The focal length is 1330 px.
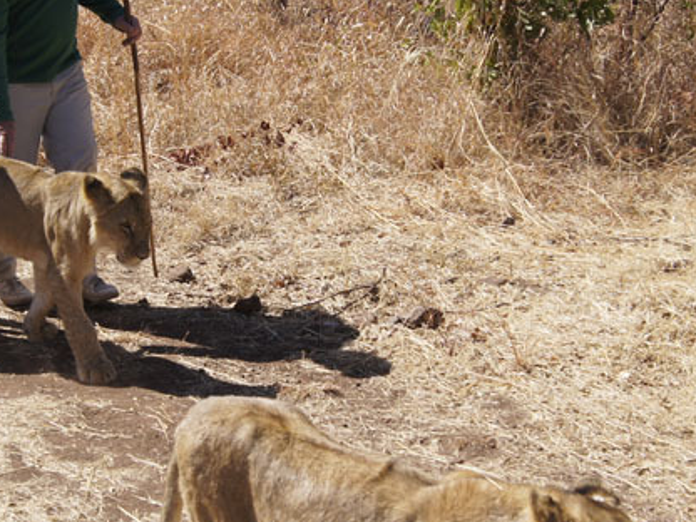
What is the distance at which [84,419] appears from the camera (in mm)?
6038

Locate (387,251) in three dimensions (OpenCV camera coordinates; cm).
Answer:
(24, -5, 827)

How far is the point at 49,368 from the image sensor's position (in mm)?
6678

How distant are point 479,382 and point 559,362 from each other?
0.46m

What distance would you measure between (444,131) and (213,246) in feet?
6.46

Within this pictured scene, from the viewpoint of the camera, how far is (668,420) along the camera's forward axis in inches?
243

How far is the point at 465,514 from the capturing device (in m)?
3.53

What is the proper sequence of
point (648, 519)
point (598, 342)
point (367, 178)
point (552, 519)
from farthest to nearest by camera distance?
point (367, 178), point (598, 342), point (648, 519), point (552, 519)

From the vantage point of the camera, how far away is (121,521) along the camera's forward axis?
5.11 meters

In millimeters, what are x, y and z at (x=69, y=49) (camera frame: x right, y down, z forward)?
(-1534, -1163, 7278)

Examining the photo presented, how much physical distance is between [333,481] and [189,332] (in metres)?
3.73

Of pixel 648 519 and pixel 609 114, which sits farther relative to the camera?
pixel 609 114

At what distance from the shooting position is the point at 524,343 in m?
6.95

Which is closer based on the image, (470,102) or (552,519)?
(552,519)

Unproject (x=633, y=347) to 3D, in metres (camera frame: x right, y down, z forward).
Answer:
(1.44, 0.44, 6.82)

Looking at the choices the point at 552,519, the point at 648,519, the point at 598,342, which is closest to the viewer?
the point at 552,519

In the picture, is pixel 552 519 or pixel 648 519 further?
pixel 648 519

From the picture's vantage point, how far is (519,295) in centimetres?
756

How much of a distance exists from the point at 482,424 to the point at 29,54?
123 inches

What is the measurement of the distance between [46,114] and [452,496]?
4.52m

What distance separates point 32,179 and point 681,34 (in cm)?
540

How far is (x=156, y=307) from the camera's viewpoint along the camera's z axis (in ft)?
25.3

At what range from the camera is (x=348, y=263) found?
817cm
